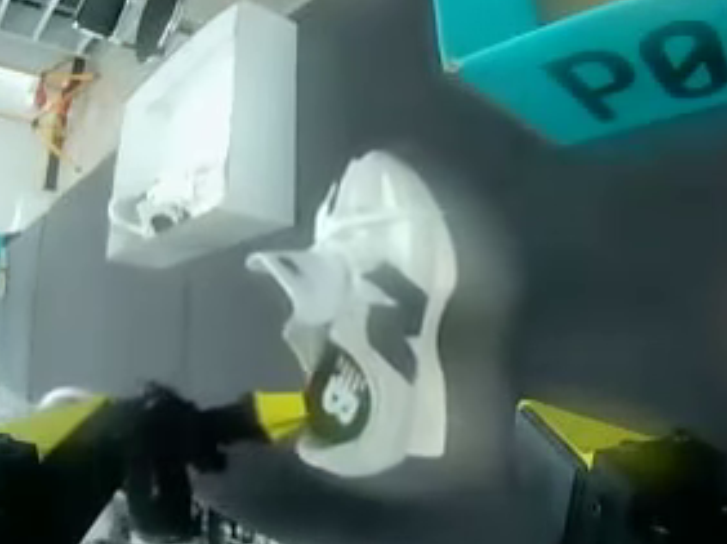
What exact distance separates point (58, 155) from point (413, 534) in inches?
199.03

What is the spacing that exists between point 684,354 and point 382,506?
313mm

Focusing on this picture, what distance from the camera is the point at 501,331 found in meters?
0.434

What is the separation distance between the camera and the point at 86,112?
407.2cm

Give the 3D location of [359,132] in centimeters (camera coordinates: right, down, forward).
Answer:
(-0.4, -15.0, 57.6)

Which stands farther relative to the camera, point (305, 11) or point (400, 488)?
point (305, 11)

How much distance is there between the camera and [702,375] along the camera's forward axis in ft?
1.032

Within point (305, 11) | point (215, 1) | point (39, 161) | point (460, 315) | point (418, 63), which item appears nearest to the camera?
point (460, 315)

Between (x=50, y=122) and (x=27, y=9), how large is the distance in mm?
1193

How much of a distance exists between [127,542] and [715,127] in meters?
2.245

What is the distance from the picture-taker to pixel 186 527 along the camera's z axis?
1.221 ft

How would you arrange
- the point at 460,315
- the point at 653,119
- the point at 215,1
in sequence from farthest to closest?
the point at 215,1 > the point at 460,315 > the point at 653,119

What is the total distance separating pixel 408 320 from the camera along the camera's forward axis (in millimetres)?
442

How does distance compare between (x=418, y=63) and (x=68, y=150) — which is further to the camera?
(x=68, y=150)

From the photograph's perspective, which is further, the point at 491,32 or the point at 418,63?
the point at 418,63

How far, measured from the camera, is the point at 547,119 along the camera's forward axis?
0.356 meters

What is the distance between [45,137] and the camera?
4298 millimetres

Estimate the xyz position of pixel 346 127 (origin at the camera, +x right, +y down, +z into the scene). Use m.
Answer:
(-0.018, -0.160, 0.593)

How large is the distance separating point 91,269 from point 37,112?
4111 mm

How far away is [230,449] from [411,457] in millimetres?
308

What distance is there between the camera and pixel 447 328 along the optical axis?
1.553 ft

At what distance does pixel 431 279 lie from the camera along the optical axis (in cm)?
45.2

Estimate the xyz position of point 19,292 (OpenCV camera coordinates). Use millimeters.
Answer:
(-1381, 116, 1893)
